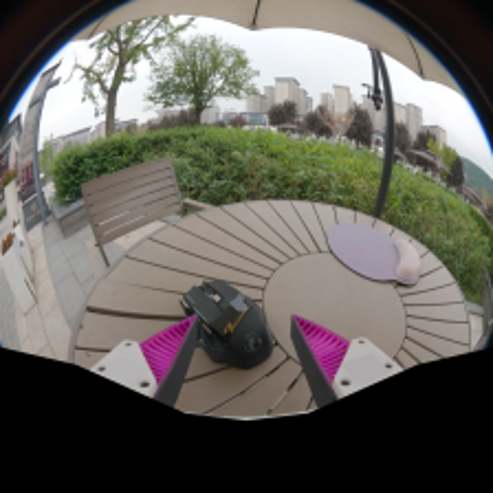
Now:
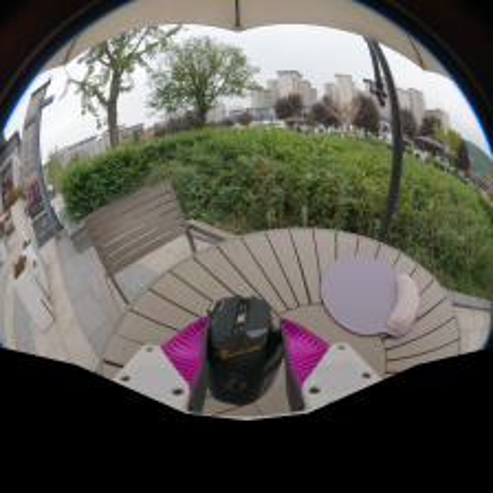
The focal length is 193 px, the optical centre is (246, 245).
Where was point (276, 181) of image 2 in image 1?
[268, 177]
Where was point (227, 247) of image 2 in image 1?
[231, 208]
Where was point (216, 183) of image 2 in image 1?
[208, 177]
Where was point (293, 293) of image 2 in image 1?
[302, 243]
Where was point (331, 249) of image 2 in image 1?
[331, 217]
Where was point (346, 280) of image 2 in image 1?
[350, 238]
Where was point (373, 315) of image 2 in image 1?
[381, 265]
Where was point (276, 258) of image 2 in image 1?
[280, 218]
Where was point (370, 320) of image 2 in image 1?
[380, 269]
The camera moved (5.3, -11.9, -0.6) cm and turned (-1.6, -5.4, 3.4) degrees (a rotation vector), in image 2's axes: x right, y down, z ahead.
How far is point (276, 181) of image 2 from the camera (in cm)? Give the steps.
Same point in image 1: (268, 177)
Lens distortion: small
Without the rotation = (268, 177) rotated by (1.6, 5.4, -3.4) degrees = (283, 168)
Shift in y = 168 − 181 = -13 px
Pixels from centre = 168 − 245 = -77 px
Depth = (focal length × move down − pixels from centre × move ahead) ÷ shift = (193 × (-11.9) − (-77) × (-0.6)) ÷ (-13) = (-2296.7 − 46.2) ÷ (-13) = -2342.9 ÷ (-13) = 180.2 cm
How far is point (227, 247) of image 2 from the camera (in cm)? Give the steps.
Same point in image 1: (231, 208)
Lens distortion: small
Without the rotation = (231, 208) rotated by (1.6, 5.4, -3.4) degrees = (247, 203)
Shift in y = 203 − 247 = -44 px
Pixels from centre = 203 − 245 = -42 px
Depth = (focal length × move down − pixels from centre × move ahead) ÷ shift = (193 × (-11.9) − (-42) × (-0.6)) ÷ (-44) = (-2296.7 − 25.2) ÷ (-44) = -2321.9 ÷ (-44) = 52.8 cm
